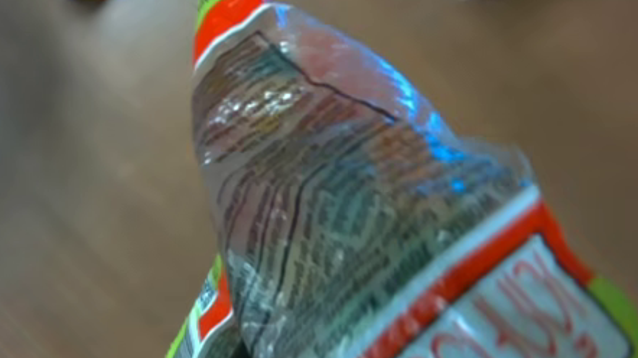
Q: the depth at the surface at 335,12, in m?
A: 0.275
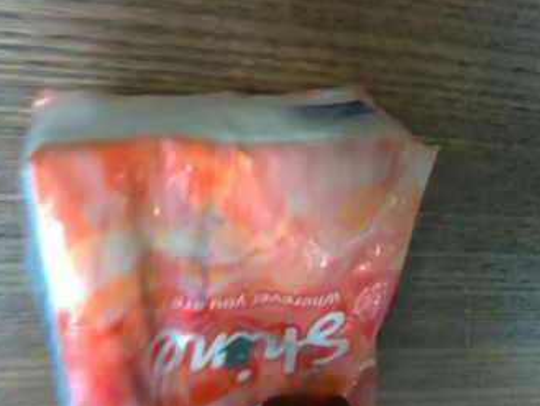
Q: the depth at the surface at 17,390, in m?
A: 0.108
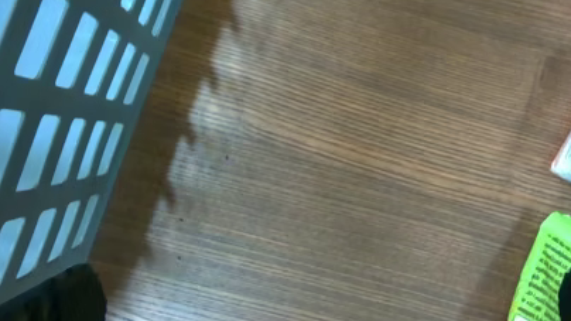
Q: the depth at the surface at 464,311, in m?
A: 0.265
